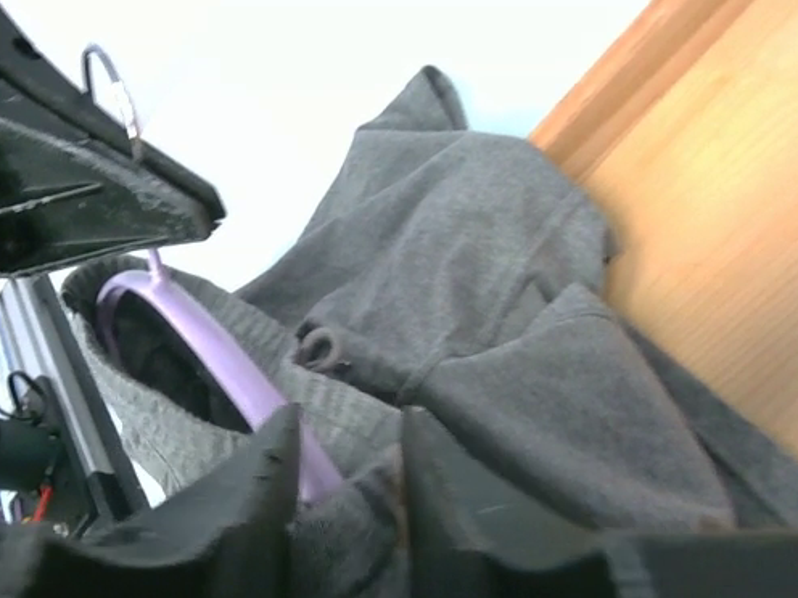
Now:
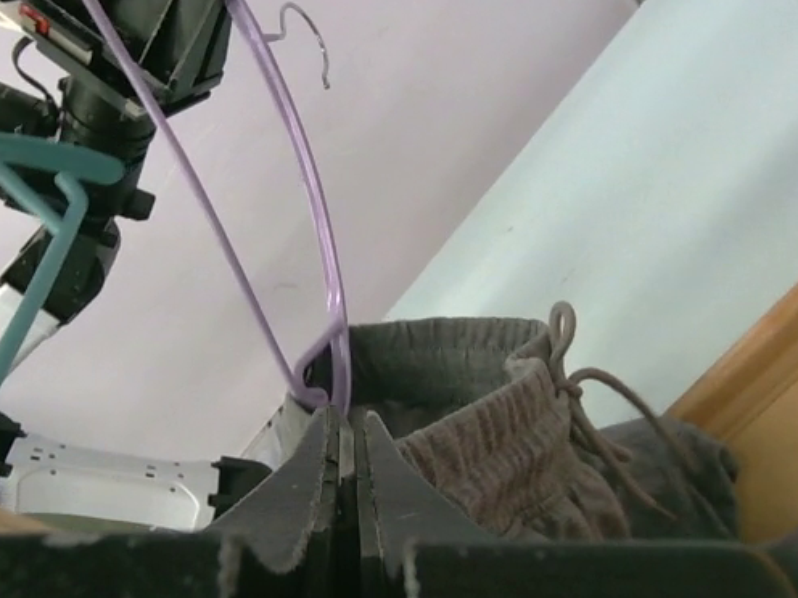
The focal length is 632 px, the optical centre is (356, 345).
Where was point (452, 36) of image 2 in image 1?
out of view
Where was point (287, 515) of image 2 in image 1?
on the gripper
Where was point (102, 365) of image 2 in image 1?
out of view
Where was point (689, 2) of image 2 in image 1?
out of view
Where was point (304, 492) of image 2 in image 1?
on the gripper
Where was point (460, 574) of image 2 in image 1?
on the gripper
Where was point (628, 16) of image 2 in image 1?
out of view
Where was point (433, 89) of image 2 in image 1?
out of view
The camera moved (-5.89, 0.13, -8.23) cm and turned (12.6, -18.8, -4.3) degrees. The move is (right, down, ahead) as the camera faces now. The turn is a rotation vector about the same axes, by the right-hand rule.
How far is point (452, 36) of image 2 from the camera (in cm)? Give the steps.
In image 1: out of view, so can't triangulate
Depth ≈ 79.1 cm
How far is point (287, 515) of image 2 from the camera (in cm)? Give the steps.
In image 1: it moves with the camera, so can't triangulate
Depth ≈ 8.3 cm
